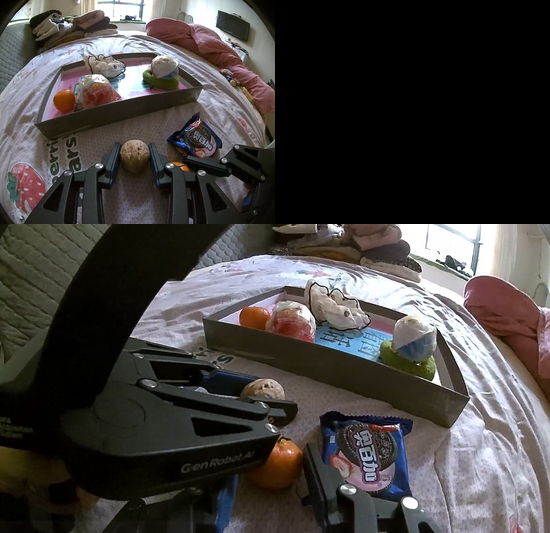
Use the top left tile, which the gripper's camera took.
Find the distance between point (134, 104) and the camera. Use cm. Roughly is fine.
14 cm
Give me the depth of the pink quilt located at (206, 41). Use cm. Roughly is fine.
45 cm
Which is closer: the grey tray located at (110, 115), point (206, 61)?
the grey tray located at (110, 115)
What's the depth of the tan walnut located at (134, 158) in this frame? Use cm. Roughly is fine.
9 cm
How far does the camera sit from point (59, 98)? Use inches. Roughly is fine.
5 in
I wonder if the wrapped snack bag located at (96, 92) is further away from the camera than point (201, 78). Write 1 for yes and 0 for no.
0
